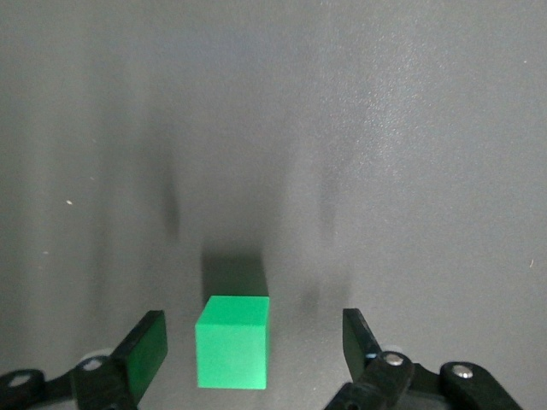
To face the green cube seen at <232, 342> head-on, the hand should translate 1.1 centimetres left and 0.3 centimetres down.
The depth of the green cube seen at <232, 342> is 16.3 centimetres.
